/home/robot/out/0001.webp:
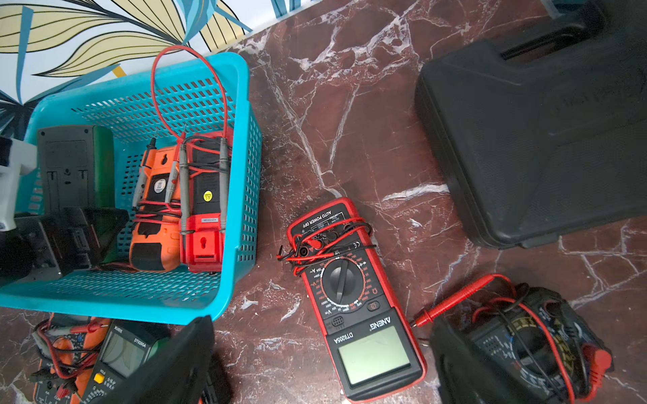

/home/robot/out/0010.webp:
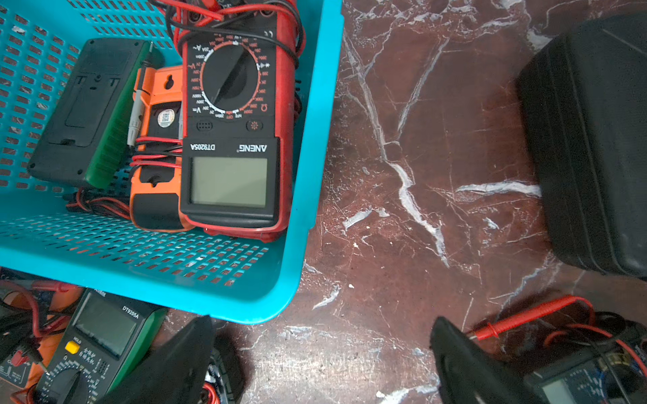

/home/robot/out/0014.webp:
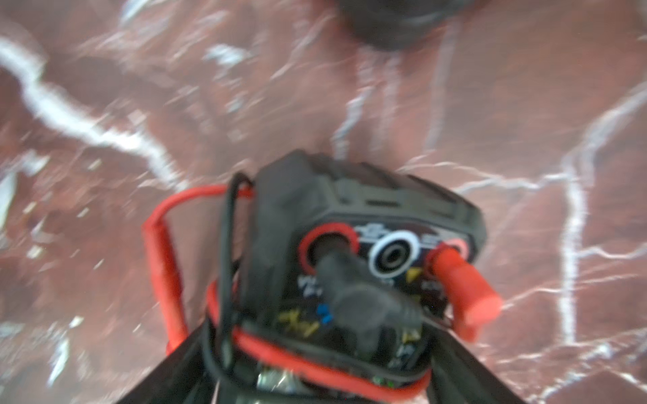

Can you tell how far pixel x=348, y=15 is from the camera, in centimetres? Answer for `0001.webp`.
About 35.1 centimeters
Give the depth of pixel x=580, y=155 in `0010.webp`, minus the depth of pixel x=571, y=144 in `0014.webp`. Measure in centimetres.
8.7 centimeters
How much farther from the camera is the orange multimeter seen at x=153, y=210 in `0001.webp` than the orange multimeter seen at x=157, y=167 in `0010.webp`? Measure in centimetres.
8.0 centimeters
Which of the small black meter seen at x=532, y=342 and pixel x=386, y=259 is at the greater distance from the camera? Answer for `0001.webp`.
Pixel x=386, y=259
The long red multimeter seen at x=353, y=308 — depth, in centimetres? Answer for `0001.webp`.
About 23.8 centimeters
